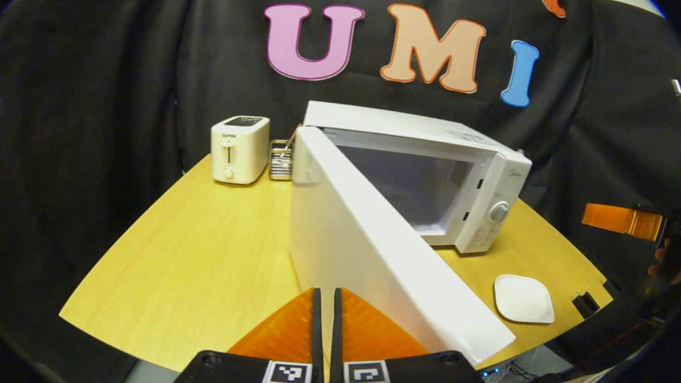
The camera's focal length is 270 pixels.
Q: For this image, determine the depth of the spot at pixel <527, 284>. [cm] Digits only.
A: 38.4
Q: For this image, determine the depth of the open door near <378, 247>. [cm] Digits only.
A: 14.8
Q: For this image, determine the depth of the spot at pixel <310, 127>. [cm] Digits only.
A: 33.9
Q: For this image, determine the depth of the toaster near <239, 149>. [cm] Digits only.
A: 58.0
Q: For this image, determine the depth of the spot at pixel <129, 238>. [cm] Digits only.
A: 34.5
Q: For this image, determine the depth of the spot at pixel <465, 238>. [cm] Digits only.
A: 46.8
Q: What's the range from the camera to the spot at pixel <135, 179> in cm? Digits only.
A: 60.3
